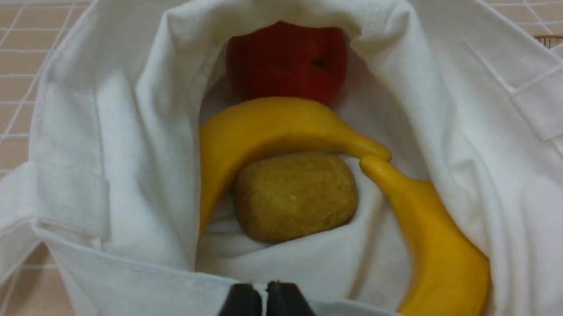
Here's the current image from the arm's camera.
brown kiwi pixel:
x=295, y=197
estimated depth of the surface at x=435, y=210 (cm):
28.2
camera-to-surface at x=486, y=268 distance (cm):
25.5
